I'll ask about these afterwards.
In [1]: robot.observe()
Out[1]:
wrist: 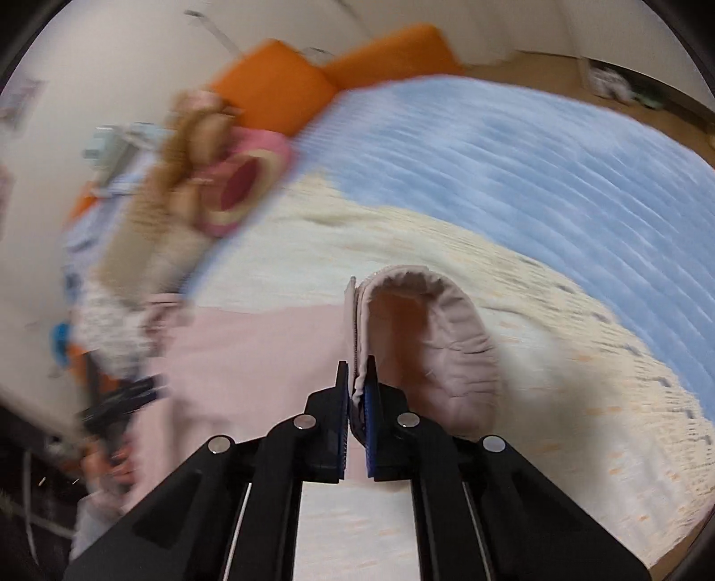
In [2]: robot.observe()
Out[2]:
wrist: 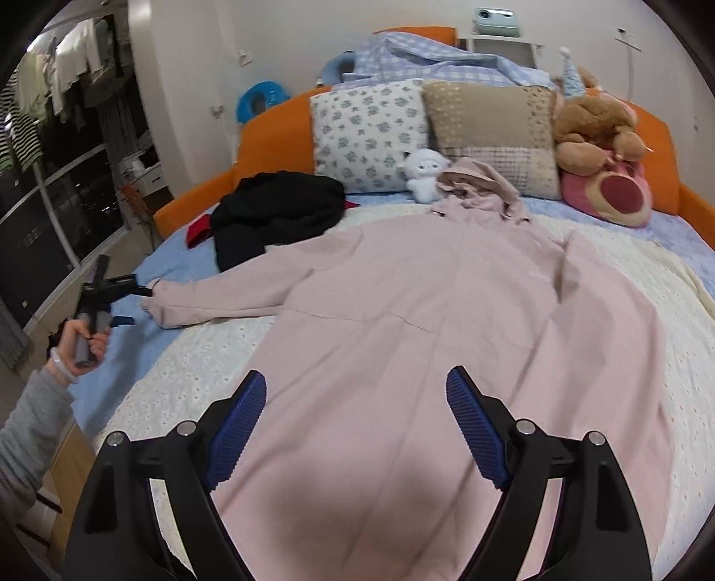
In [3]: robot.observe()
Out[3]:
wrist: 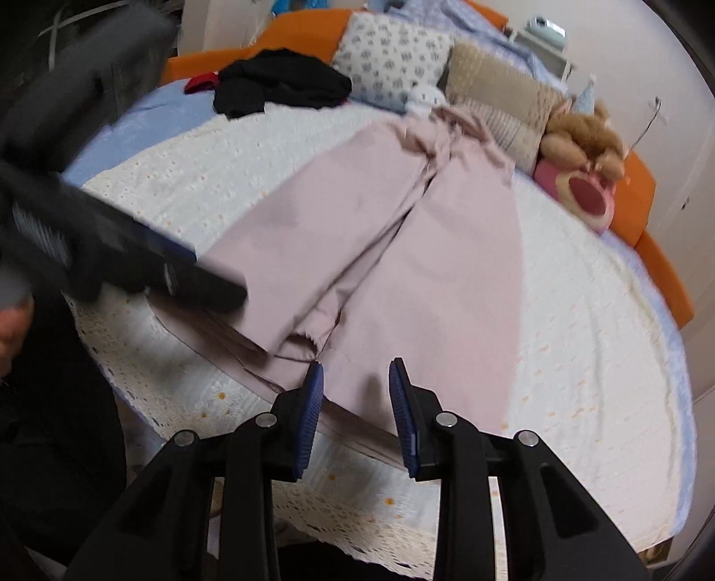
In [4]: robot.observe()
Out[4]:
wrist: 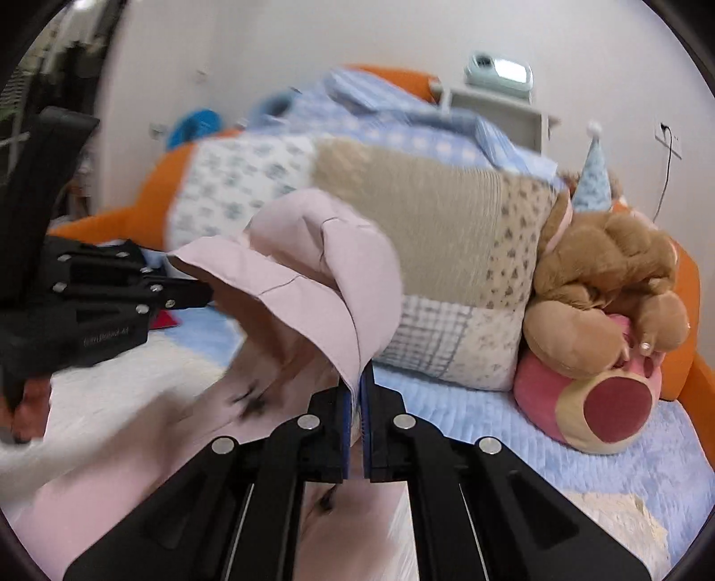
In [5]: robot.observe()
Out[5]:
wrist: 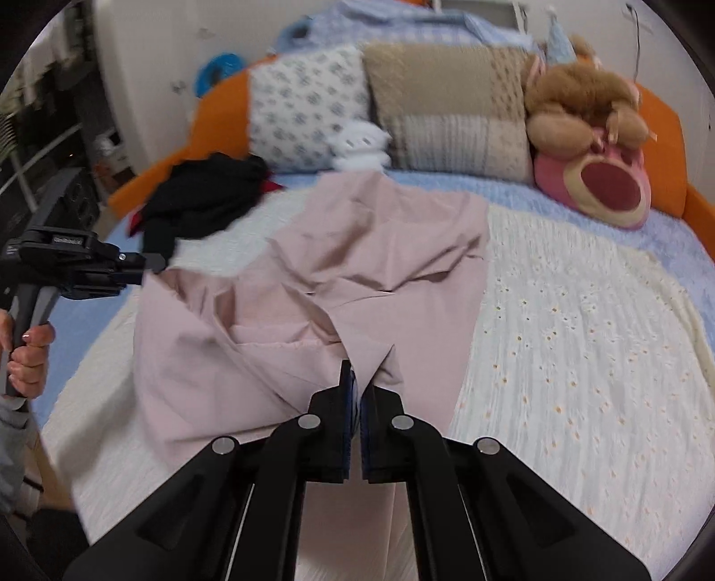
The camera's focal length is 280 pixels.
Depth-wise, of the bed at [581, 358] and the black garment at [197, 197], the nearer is the bed.
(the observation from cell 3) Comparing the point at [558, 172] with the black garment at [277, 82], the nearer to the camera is the black garment at [277, 82].
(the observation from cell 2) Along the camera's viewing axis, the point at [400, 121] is 66.1 cm out.
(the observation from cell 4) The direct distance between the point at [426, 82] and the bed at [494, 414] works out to 83.1 cm.
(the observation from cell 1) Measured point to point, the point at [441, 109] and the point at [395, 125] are 7.8 cm apart.
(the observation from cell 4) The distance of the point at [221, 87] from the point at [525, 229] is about 135.5 cm.
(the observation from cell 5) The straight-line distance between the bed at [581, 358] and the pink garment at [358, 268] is 26.6 cm.
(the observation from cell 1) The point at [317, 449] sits 6.8 cm from the camera.
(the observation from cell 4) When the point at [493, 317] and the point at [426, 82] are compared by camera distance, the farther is the point at [426, 82].
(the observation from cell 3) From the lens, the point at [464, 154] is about 37.4 cm away.
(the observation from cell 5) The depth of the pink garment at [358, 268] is 26.7 cm.
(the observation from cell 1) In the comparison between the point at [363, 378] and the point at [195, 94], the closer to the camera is the point at [363, 378].
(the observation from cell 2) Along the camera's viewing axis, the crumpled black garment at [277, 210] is 60.7 cm out.
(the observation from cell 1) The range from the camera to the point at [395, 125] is 36.2 cm.
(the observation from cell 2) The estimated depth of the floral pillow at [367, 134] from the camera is 69.2 cm.
